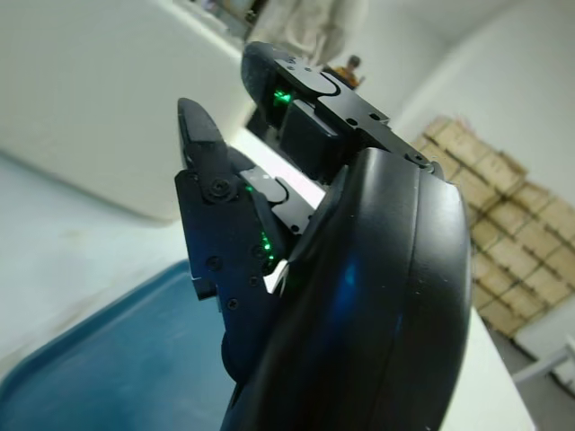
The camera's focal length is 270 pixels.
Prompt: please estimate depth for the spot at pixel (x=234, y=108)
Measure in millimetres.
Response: The camera is 232 millimetres from the spot at pixel (x=234, y=108).

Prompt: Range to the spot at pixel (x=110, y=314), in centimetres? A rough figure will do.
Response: 17 centimetres from the camera.

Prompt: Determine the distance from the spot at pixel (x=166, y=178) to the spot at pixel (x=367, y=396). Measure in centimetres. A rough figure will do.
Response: Just about 25 centimetres.

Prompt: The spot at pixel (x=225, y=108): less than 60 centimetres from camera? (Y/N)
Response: Y

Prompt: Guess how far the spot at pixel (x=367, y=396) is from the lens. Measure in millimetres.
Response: Its depth is about 46 millimetres.

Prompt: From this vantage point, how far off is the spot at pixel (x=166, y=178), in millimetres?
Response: Depth: 258 millimetres.

